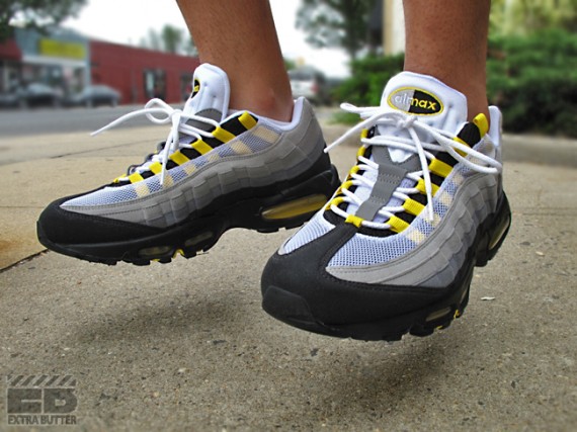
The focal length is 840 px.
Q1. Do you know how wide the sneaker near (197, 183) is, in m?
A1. 0.130 metres

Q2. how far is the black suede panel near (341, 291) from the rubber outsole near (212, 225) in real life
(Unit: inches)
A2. About 7.6 inches, straight-line.

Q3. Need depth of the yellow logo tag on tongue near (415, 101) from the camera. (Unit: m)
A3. The depth is 0.650 metres.

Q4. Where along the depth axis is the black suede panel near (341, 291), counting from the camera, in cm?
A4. 58.5 centimetres, roughly.

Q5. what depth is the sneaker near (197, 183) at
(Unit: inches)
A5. About 28.6 inches.

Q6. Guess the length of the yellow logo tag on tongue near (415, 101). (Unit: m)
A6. That's around 0.044 metres.

